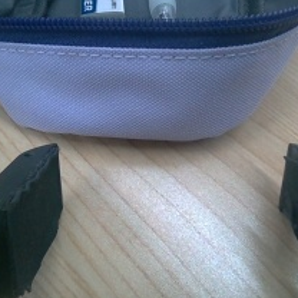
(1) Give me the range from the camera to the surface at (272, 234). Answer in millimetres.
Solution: 99 millimetres
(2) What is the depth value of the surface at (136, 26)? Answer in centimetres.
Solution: 8.3 centimetres
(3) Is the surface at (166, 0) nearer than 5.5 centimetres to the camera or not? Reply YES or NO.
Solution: NO
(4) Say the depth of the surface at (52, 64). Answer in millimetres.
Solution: 93 millimetres
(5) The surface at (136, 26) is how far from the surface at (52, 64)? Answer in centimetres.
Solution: 2.9 centimetres
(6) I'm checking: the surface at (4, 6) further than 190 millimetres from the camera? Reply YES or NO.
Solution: NO
